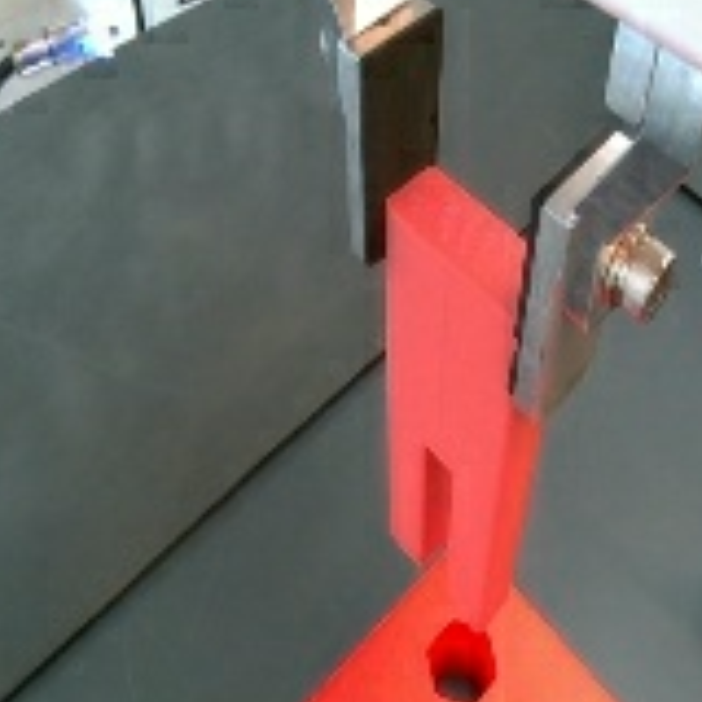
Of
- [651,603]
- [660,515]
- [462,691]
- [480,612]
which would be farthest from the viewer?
[660,515]

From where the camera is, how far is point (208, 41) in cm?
44.8

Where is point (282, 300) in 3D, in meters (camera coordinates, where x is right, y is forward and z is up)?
(-0.044, 0.467, 0.024)

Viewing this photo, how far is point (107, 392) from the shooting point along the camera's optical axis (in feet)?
1.371

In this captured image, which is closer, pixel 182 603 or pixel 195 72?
pixel 182 603

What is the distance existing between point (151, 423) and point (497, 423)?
31.4 cm

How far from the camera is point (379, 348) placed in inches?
19.69

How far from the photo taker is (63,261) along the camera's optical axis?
0.410 meters

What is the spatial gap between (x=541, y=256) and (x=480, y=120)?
1.437 feet

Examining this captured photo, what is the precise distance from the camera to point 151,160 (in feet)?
1.417

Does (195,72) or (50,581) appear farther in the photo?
(195,72)

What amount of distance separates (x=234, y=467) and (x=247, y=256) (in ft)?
0.335

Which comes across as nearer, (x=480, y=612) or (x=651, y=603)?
(x=480, y=612)

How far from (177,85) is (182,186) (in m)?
0.045

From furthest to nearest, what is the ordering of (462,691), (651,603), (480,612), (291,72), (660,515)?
1. (291,72)
2. (660,515)
3. (651,603)
4. (462,691)
5. (480,612)

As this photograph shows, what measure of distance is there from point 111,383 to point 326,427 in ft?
0.454

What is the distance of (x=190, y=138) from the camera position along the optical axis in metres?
0.443

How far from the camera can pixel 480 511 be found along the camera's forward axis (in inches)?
6.95

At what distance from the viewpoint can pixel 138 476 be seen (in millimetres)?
424

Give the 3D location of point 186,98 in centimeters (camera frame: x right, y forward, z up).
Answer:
(-9.9, 44.2, 11.4)

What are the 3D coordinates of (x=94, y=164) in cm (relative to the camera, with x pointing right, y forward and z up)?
(-14.6, 41.8, 7.9)

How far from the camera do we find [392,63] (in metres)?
0.142

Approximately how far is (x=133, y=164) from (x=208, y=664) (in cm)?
22.4
